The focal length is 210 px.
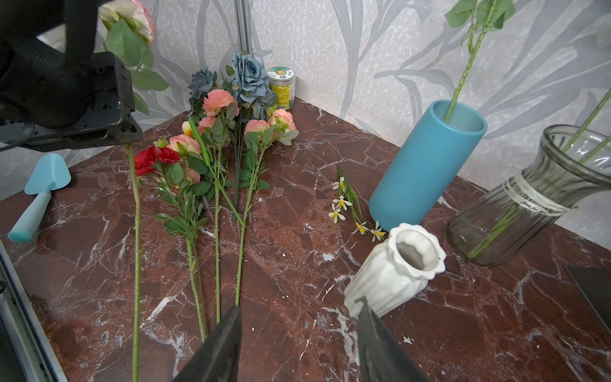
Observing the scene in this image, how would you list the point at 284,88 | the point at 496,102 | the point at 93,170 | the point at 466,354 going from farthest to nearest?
the point at 284,88, the point at 93,170, the point at 496,102, the point at 466,354

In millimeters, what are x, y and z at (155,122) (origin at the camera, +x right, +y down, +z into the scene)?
(-423, -195, 635)

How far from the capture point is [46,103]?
0.526 feet

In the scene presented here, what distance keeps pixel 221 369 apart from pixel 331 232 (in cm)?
35.4

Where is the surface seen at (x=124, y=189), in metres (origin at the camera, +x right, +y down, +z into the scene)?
(-0.359, -0.006, 0.443)

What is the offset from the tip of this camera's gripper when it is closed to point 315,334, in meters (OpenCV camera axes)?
(0.024, 0.141, 0.216)

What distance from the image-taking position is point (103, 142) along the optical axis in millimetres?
207

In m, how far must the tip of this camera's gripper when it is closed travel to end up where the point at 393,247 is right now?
0.137

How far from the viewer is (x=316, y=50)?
604 mm

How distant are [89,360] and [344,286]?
0.361 meters

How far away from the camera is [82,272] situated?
0.342 metres

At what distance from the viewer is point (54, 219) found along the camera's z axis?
1.293ft

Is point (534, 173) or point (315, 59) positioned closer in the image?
point (534, 173)

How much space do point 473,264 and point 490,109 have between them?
29.9 cm

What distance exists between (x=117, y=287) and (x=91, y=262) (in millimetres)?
69

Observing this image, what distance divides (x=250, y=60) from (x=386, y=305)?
522mm

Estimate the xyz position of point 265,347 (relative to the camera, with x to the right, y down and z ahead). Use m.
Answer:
(-0.045, 0.200, 0.298)

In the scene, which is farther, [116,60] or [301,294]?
[301,294]

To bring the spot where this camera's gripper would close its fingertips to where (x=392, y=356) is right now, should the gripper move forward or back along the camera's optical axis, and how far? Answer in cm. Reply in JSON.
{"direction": "back", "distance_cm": 2.9}

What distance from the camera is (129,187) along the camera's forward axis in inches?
17.56

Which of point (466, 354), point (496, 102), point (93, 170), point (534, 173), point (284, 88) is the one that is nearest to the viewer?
point (534, 173)

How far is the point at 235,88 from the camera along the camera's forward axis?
0.497m

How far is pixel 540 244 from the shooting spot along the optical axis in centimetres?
42.5

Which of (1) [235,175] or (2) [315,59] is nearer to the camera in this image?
(1) [235,175]

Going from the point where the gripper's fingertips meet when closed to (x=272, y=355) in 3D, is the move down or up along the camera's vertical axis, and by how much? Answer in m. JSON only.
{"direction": "down", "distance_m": 0.156}

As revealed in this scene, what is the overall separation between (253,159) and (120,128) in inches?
11.20

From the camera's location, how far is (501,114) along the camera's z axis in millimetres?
439
